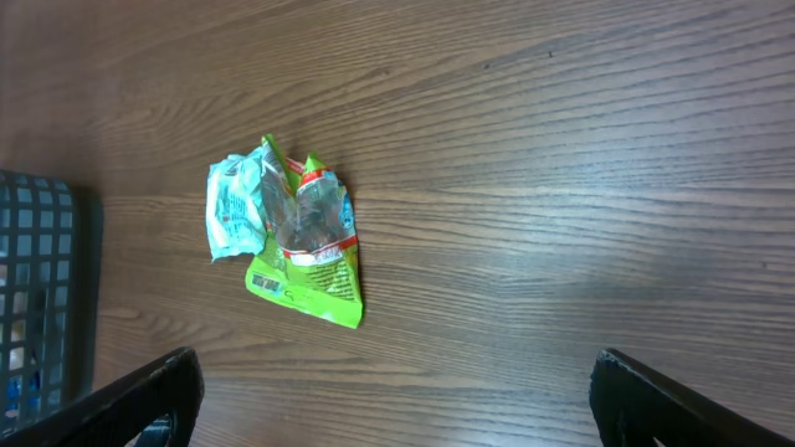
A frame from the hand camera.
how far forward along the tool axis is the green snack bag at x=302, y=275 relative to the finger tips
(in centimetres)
Roughly 25.4 centimetres.

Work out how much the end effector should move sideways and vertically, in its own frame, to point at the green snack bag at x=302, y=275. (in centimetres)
It's 8.8 centimetres to the left and 13.4 centimetres down in the gripper's frame.

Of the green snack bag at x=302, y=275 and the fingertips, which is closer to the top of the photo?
The green snack bag at x=302, y=275 is nearer the top of the photo than the fingertips.

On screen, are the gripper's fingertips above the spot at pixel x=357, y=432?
Yes.

